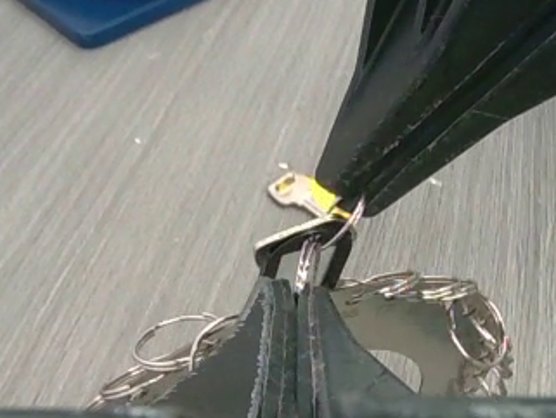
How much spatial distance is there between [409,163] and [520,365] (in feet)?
0.770

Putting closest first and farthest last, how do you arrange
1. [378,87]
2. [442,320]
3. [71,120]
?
[378,87]
[442,320]
[71,120]

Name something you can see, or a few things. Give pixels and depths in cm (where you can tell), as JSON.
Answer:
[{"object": "keyring", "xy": [439, 299]}, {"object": "tabletop", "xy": [14, 177], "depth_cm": 42.4}]

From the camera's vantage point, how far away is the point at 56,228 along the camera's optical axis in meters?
0.396

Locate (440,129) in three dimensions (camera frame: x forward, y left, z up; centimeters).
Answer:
(13.2, -3.2, 1.6)

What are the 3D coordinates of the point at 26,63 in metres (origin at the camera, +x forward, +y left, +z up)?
(0.506, 0.183, 0.106)

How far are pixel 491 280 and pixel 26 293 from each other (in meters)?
0.250

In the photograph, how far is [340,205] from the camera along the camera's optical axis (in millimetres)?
149

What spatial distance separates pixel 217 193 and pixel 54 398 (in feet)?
0.497

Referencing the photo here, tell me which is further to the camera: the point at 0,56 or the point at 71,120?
the point at 0,56

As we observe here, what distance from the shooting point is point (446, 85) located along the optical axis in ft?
0.411

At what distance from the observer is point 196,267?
1.235 feet

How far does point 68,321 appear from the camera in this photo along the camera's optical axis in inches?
13.87

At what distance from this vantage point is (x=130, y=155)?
43.9 centimetres

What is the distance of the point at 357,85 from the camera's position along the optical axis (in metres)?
0.153

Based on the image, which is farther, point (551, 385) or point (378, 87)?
point (551, 385)

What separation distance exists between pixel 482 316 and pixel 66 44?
1.408ft

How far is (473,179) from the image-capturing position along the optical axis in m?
0.425
